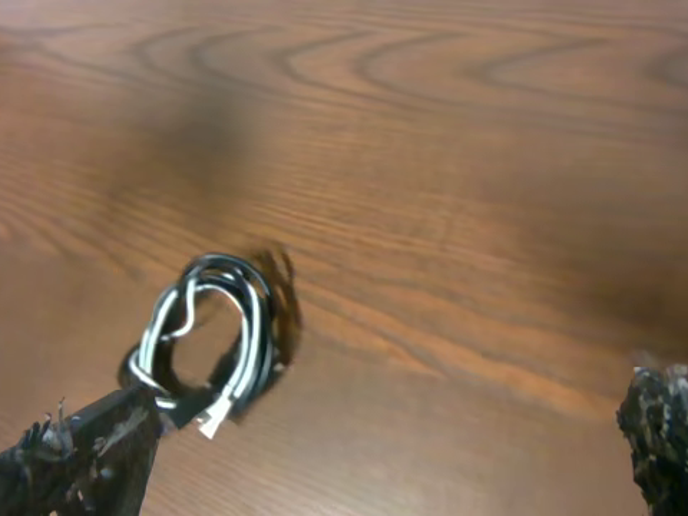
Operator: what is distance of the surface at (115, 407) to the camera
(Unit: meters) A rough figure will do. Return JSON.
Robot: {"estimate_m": 0.08}
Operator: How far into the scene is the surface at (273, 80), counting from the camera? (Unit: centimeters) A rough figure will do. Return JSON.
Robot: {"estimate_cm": 45}
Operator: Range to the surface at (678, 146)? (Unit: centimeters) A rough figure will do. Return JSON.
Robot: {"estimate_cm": 29}
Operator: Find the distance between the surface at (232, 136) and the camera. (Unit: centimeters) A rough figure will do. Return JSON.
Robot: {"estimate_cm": 44}
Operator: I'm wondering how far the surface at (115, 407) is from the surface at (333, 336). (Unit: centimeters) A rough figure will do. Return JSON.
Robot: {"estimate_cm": 25}
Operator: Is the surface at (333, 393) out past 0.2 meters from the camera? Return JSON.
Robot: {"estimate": true}
